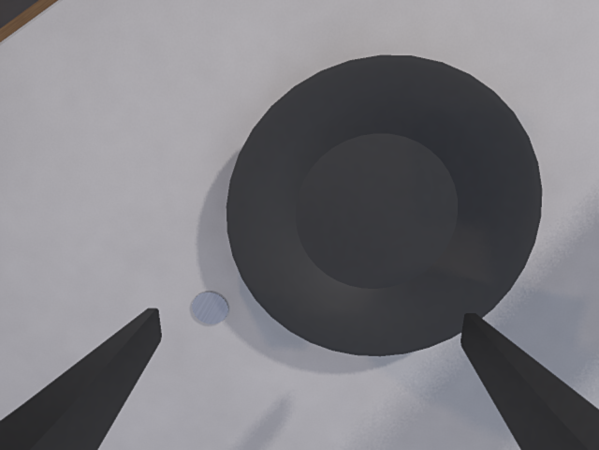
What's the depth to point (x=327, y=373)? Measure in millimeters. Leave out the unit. 216
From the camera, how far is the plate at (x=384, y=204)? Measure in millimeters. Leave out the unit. 180
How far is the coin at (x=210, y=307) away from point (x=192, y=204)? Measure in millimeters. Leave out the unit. 58
